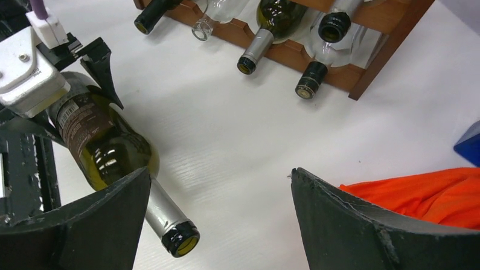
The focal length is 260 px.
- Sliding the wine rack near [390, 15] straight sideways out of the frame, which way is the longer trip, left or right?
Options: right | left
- left
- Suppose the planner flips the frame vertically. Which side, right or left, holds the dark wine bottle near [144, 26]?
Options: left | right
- left
